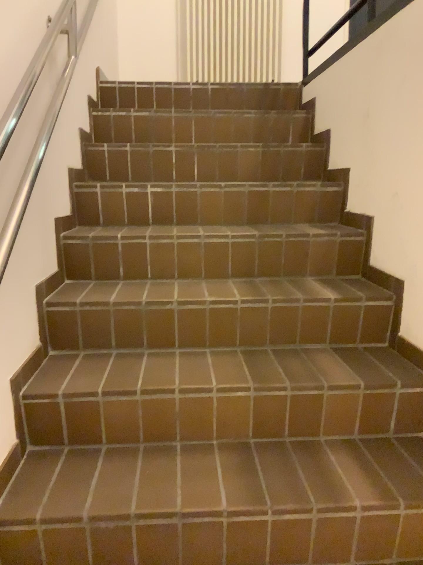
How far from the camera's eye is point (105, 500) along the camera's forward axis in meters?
1.09

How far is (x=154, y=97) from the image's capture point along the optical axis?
261 cm

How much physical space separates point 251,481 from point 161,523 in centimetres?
24

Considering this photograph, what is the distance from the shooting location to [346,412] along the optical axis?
1.36m

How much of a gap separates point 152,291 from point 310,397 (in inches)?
25.4

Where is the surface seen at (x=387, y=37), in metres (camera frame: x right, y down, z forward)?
(0.61, -0.83, 1.63)

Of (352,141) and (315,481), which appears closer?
(315,481)

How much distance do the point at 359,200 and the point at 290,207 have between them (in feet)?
0.96

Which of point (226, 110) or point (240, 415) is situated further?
point (226, 110)

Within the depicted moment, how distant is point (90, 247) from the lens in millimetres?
1765

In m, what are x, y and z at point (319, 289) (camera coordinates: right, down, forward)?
(0.39, 0.05, 1.67)

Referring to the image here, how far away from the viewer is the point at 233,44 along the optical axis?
3693 mm

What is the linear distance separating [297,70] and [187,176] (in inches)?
80.0

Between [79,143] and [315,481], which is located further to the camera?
[79,143]

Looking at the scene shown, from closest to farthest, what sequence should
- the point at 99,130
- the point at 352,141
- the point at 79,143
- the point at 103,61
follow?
the point at 352,141, the point at 79,143, the point at 99,130, the point at 103,61

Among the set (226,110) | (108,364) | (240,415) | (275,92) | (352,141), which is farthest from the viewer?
(275,92)

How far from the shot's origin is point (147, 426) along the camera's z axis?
1336mm

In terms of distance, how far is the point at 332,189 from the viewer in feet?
6.70

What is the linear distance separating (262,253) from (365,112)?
68 cm

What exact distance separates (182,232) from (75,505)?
3.34 feet

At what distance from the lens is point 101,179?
2152mm

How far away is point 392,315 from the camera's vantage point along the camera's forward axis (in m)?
1.60

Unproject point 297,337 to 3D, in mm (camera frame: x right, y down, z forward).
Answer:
(296, 209, 1601)
